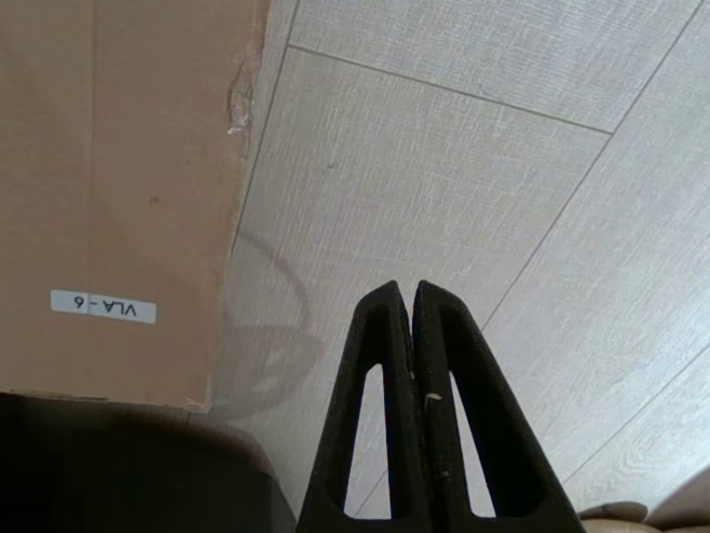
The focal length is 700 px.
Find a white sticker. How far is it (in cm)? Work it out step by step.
Location: (77, 302)
Endpoints: (51, 299), (156, 313)
Span in pixels = √((156 - 51)² + (313 - 299)²) = 106 px
Physical span ≈ 4.1 cm
Distance from the camera = focal length × physical span / span in pixels = 700 × 4.1 / 106 = 27.1 cm
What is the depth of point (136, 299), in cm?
27.7
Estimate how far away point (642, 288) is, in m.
0.53
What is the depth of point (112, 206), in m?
0.25
